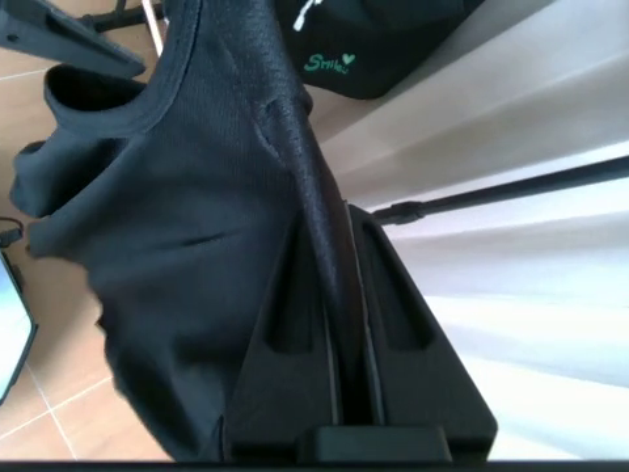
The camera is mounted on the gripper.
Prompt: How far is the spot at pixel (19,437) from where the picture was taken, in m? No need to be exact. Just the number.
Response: 0.99

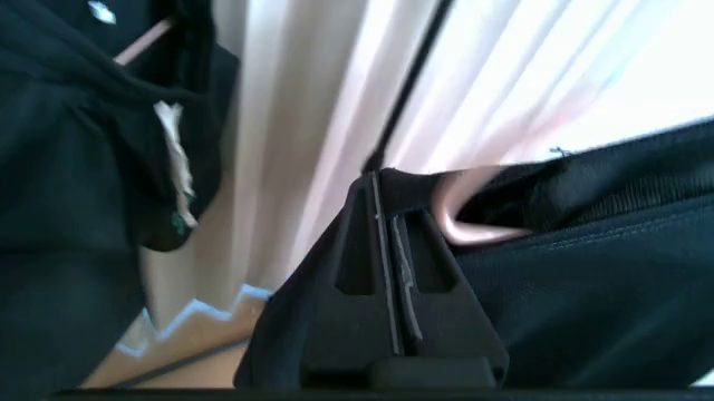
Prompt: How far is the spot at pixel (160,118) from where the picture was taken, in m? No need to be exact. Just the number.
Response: 0.33

